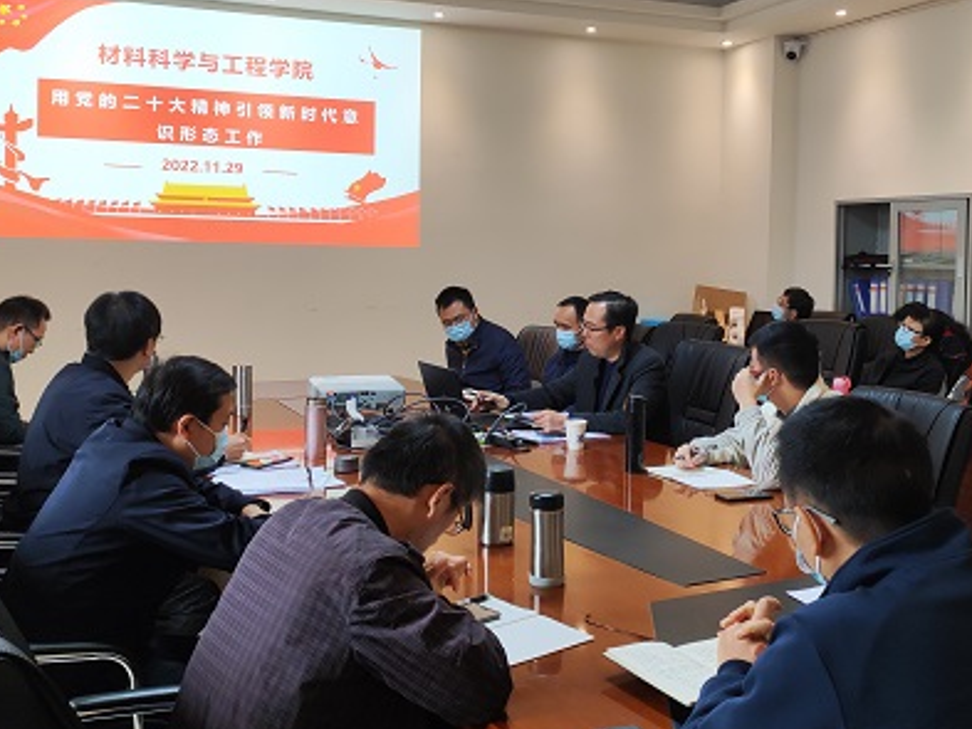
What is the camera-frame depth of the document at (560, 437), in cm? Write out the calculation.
Edge pixels: (509, 432), (612, 437)
Real size across the view: about 37.7 cm
Size in the image = sqrt((612 - 509)^2 + (437 - 432)^2) = 103 px
Focal length: about 1070 px
Distance = focal length * real size / size in the image = 1070 * 37.7 / 103 = 391.6 cm
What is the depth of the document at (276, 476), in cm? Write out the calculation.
Edge pixels: (214, 481), (335, 476)
Real size across the view: about 35.2 cm
Size in the image = sqrt((335 - 214)^2 + (481 - 476)^2) = 121 px
Distance = focal length * real size / size in the image = 1070 * 35.2 / 121 = 311.3 cm
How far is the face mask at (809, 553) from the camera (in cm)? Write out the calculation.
Edge pixels: (801, 507), (818, 583)
Real size across the view: about 11.0 cm
Size in the image = sqrt((818 - 801)^2 + (583 - 507)^2) = 78 px
Distance = focal length * real size / size in the image = 1070 * 11.0 / 78 = 150.9 cm
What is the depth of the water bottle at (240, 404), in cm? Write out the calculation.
Edge pixels: (242, 364), (243, 434)
Real size across the view: about 27.7 cm
Size in the image = sqrt((243 - 242)^2 + (434 - 364)^2) = 70 px
Distance = focal length * real size / size in the image = 1070 * 27.7 / 70 = 423.4 cm
